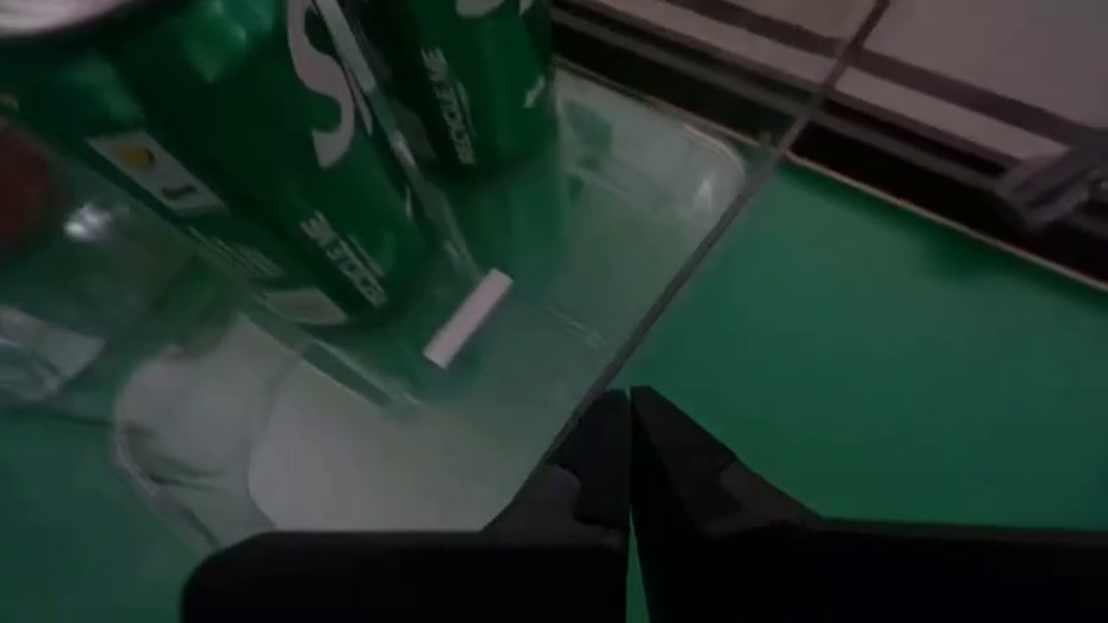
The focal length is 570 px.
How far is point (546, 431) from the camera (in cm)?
19.1
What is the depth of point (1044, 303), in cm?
19.3
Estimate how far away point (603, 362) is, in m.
0.199
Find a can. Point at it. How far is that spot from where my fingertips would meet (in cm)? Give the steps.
Where the fingertips would meet: at (614, 409), depth ≈ 10.9 cm
Can: at (459, 52), depth ≈ 16.3 cm
Ahead = object depth − fingertip depth = 16.3 − 10.9 = 5.4 cm
Right of the fingertips ≈ -3.9 cm
Down from the fingertips ≈ -9.4 cm
Straight-line distance = √(ahead² + right² + down²) = √(5.4² + (-3.9)² + (-9.4)²) = 11.5 cm
